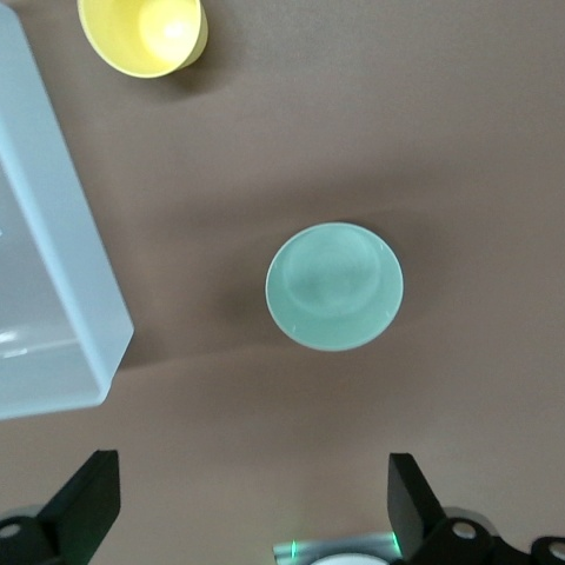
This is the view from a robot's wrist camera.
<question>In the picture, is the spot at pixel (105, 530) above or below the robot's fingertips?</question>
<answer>below</answer>
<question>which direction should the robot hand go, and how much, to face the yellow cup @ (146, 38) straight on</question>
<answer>10.0 cm to the left, then 24.2 cm up</answer>
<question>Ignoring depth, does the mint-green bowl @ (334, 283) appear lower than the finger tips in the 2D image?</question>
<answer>no</answer>
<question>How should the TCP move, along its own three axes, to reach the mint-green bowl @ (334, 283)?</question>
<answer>5.8 cm to the right, then 4.2 cm up, then 28.0 cm forward</answer>
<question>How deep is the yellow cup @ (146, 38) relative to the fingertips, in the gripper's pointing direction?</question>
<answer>around 21.6 cm</answer>
